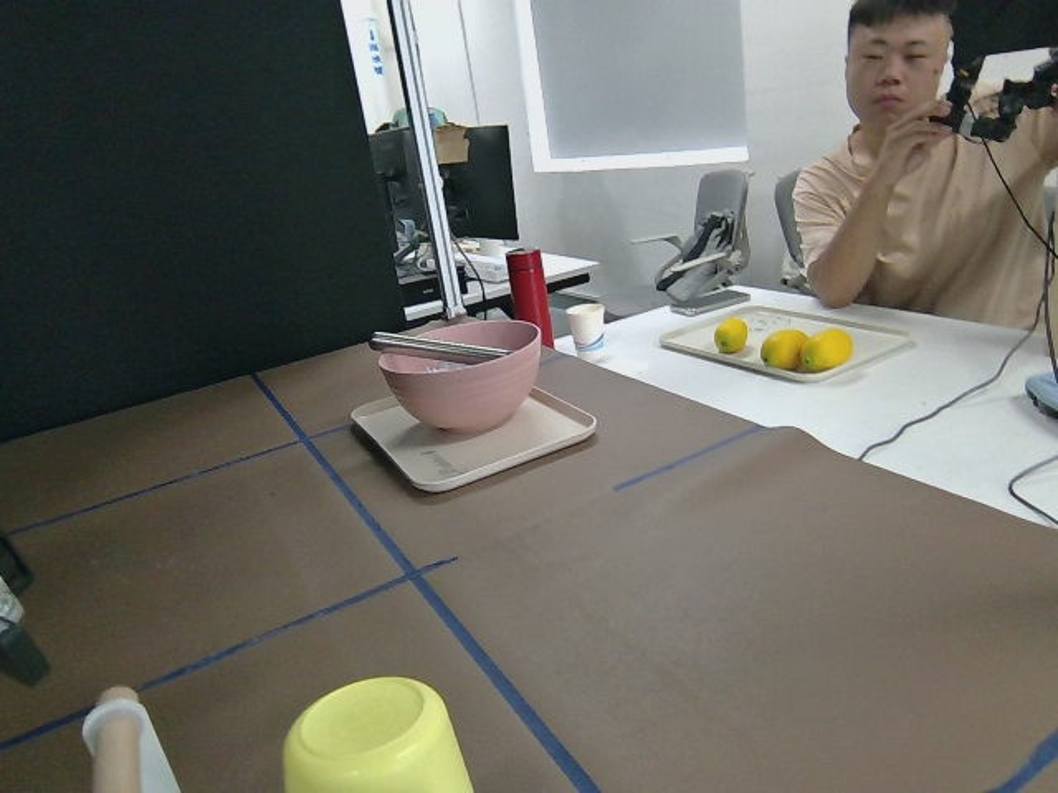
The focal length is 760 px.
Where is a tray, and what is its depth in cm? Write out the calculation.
Position in the image: (438, 461)
Endpoints: (379, 446), (592, 434)
Size in pixels = √((592 - 379)² + (446 - 434)²) = 213 px
Physical size ≈ 25.9 cm
Distance = focal length · physical size / size in pixels = 760 · 25.9 / 213 = 92.4 cm
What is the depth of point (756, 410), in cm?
110.3
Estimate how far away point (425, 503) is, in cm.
76.3
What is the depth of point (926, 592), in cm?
52.1
